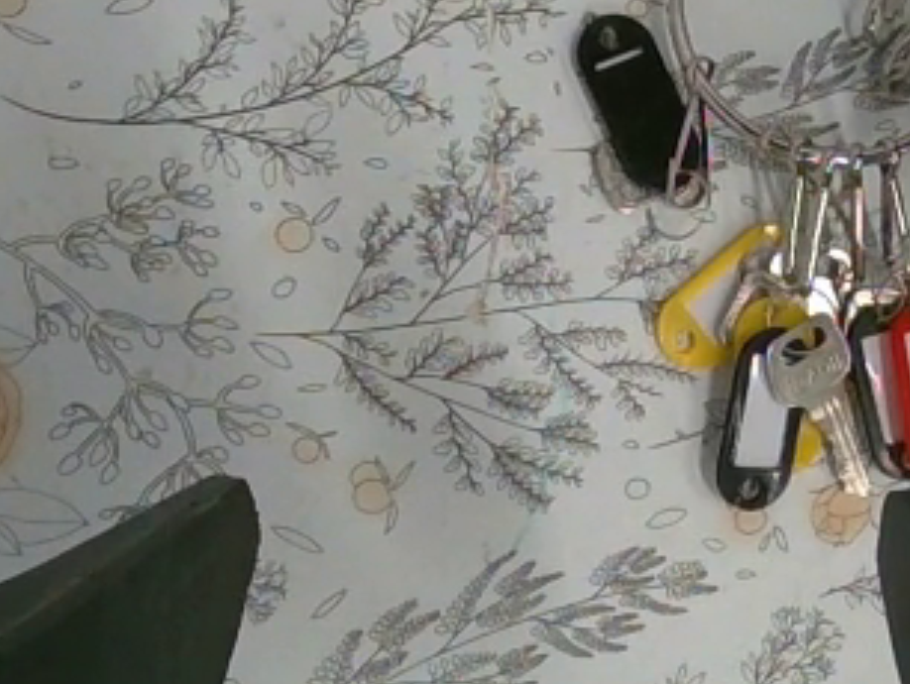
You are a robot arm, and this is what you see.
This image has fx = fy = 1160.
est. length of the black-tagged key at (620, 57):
5cm
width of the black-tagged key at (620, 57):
2cm
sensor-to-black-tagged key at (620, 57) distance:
30cm
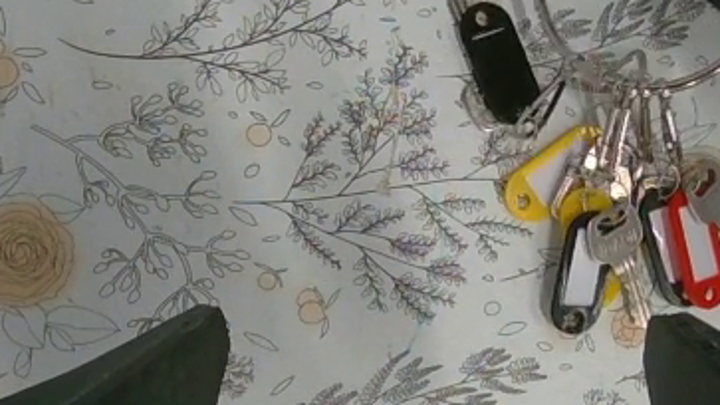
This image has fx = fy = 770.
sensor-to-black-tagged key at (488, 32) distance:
29cm
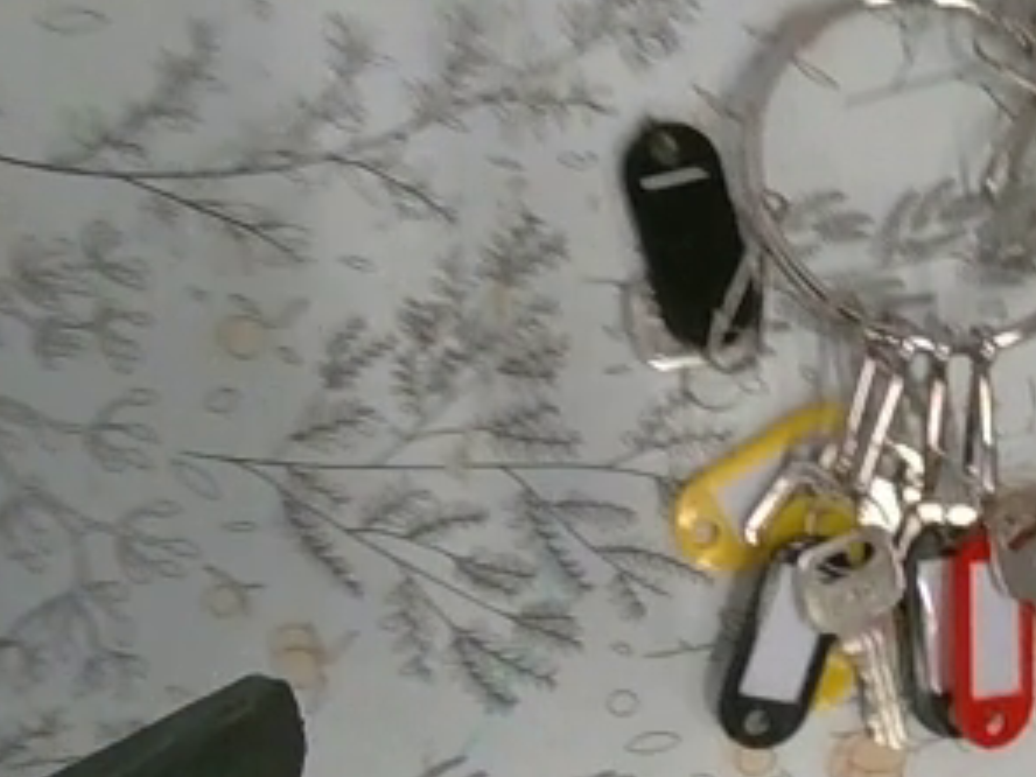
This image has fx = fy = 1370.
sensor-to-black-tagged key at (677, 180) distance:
29cm
